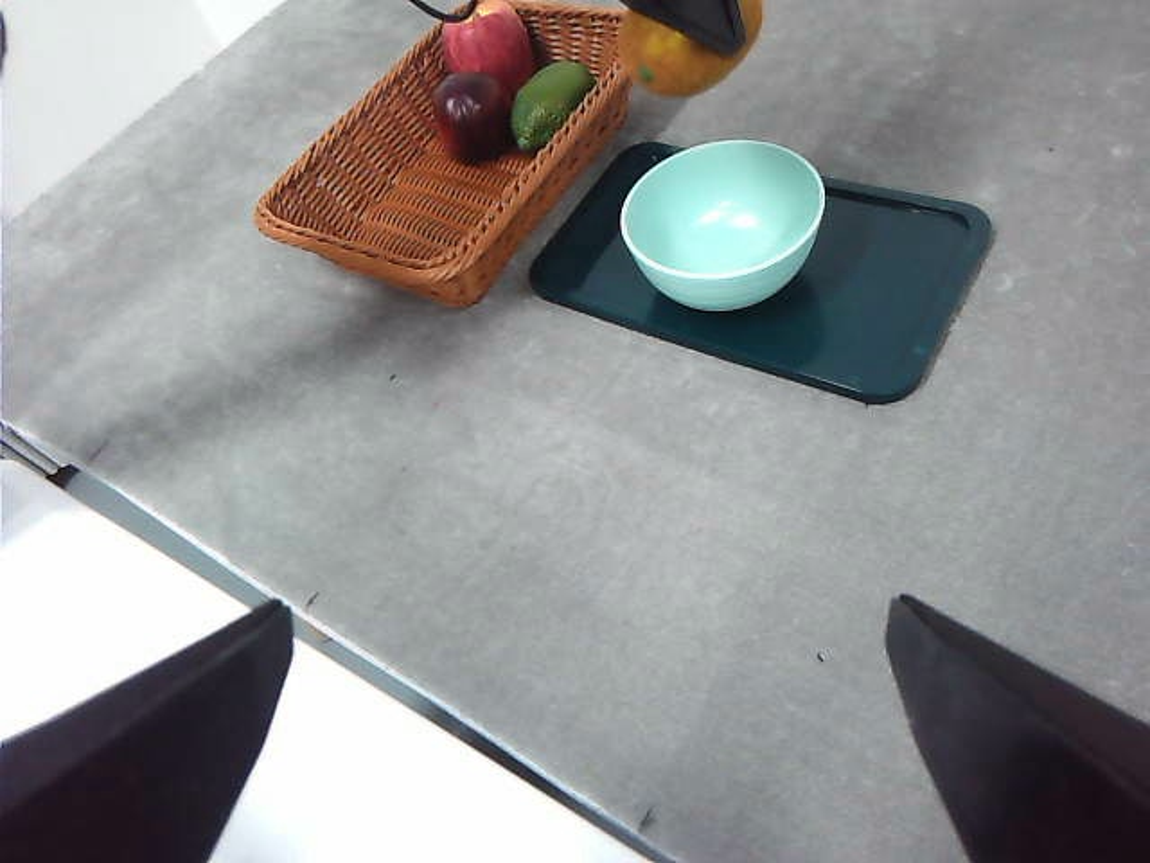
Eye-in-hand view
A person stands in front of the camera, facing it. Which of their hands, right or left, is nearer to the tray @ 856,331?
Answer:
Left.
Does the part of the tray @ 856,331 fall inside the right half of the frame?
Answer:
Yes.
